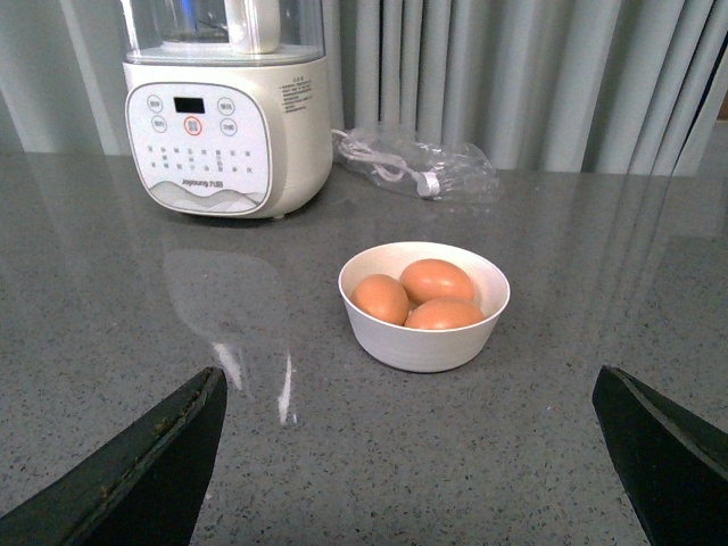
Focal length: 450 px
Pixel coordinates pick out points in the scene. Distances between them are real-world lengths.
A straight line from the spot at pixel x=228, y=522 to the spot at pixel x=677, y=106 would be 75 cm long.
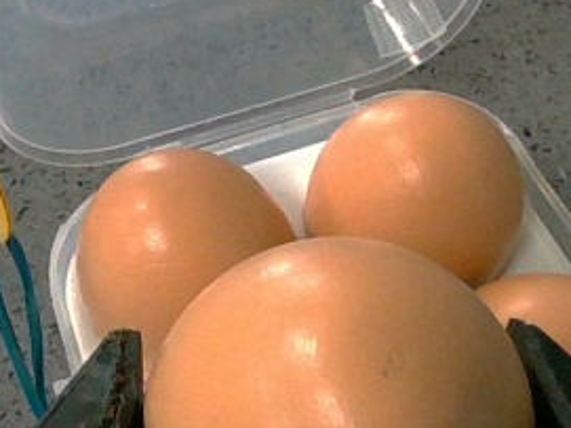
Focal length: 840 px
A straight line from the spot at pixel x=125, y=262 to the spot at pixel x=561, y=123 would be 14 cm long.
